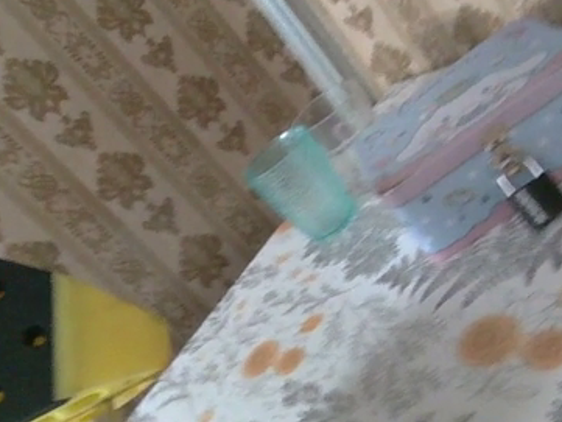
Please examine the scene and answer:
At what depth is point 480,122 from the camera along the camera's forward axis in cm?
41.7

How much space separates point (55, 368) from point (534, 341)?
0.911 ft

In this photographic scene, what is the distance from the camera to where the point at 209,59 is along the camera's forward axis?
77.3cm

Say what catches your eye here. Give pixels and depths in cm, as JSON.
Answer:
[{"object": "translucent teal plastic tumbler", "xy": [304, 186], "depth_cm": 56.8}, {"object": "pale blue rounded rectangular tin", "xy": [481, 125], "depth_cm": 41.2}, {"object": "tiny blackish metal padlock", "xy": [530, 189], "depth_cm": 41.0}]

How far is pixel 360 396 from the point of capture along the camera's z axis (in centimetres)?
40.2

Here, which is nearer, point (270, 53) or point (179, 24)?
point (179, 24)

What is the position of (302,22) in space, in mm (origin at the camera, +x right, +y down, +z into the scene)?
(29, -248, 814)

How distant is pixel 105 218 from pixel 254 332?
238 millimetres

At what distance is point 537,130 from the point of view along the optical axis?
0.416m

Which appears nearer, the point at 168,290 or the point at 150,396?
the point at 150,396

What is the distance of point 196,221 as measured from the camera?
0.747m

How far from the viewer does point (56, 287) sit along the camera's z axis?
0.537 ft

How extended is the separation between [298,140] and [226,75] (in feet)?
0.857

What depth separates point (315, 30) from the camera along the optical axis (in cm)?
82.4

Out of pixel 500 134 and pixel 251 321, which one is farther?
pixel 251 321

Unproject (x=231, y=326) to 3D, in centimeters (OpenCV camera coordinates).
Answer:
(-5.0, 11.5, 60.3)

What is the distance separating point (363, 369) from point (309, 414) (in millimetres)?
50

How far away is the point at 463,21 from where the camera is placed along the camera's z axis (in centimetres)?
69.9
